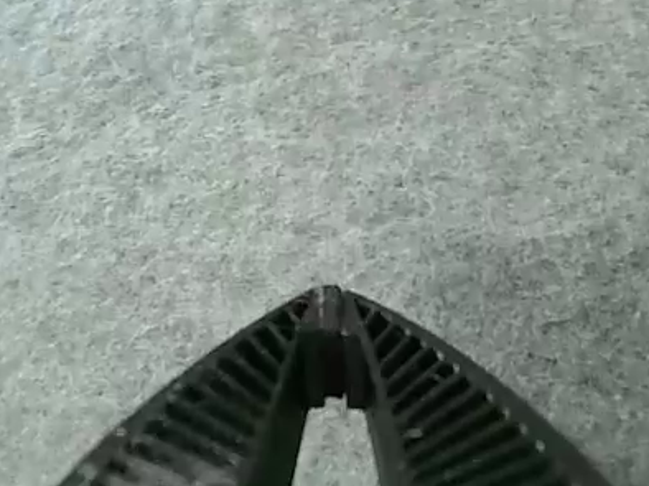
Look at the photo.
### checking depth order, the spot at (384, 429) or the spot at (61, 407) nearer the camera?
the spot at (384, 429)

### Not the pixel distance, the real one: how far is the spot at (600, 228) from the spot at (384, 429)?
8.1 centimeters

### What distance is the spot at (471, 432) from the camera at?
9.4 centimeters

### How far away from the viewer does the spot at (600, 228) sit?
15.5 centimeters

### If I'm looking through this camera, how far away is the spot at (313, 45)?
19.0 centimeters

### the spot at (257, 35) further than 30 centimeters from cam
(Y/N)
N

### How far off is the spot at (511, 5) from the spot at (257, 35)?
6.6 centimeters

